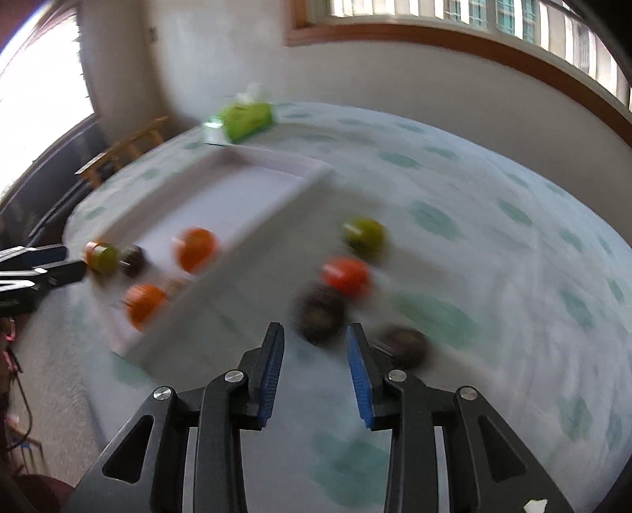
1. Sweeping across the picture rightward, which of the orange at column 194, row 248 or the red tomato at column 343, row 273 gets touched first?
The orange
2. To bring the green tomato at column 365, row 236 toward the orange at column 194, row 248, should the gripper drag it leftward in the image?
Yes
